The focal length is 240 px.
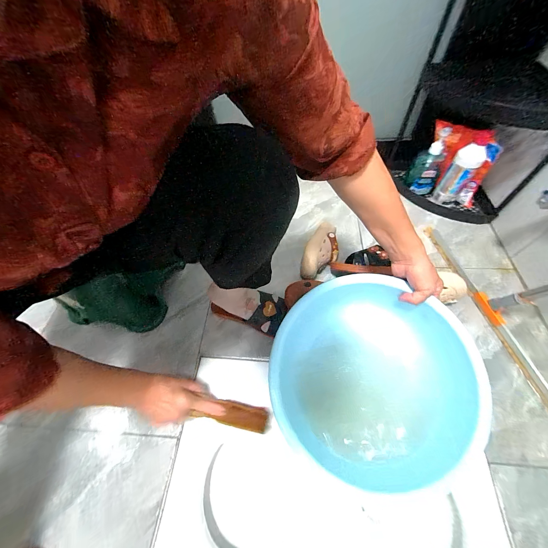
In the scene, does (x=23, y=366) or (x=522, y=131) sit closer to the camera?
(x=23, y=366)

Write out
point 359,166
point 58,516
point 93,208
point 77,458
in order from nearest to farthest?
1. point 93,208
2. point 359,166
3. point 58,516
4. point 77,458

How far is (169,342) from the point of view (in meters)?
0.572

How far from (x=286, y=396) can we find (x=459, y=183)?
2.222 feet

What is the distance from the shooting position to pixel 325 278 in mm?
650

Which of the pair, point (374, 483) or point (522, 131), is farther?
point (522, 131)

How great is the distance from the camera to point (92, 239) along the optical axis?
7.83 inches

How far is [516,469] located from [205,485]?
1.767 feet

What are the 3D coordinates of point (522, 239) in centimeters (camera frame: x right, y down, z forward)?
(61.1, -8.6, 58.7)

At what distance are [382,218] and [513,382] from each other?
43.8 centimetres

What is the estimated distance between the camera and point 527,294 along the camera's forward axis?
1.859ft

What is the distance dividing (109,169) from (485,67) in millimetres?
988

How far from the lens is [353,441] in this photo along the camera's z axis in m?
0.400

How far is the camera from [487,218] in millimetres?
699

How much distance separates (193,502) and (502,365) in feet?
2.129

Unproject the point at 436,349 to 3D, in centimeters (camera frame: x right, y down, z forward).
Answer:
(27.9, 12.9, 40.8)

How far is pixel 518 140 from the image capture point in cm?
60.3

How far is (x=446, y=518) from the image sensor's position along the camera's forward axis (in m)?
0.422

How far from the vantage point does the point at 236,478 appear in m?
0.478

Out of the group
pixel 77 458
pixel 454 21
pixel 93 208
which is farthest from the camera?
pixel 454 21

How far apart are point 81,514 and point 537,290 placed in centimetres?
101.1

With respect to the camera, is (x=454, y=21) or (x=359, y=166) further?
(x=454, y=21)

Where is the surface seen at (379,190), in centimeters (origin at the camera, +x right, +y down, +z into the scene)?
(15.0, -11.8, 33.9)
